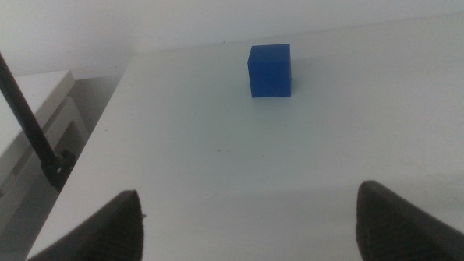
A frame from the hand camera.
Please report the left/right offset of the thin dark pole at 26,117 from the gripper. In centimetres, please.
Roughly 25.2cm left.
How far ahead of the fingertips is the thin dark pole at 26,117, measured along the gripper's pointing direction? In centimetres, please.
Approximately 28.8cm.
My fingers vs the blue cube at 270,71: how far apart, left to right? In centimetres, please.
Around 3.1cm right.
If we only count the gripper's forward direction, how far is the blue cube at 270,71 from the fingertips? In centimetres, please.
Looks like 30.2cm.
